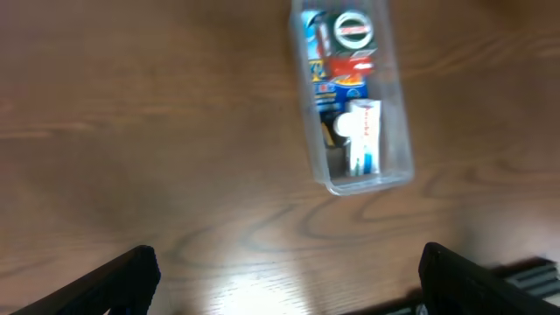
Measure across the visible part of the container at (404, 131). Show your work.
Real span ≈ 15.2 cm
Opposite edges: (302, 100), (399, 85)
Apparent span = √((399 - 302)² + (100 - 85)²) = 98 px
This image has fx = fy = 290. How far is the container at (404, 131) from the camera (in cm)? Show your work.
Depth = focal length × real span / apparent span = 290 × 15.2 / 98 = 45.0 cm
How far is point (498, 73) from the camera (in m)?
0.55
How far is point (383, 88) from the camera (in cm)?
43.9
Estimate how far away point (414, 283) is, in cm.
49.6
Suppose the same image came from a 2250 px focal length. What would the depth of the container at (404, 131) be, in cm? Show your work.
Depth = focal length × real span / apparent span = 2250 × 15.2 / 98 = 349.0 cm
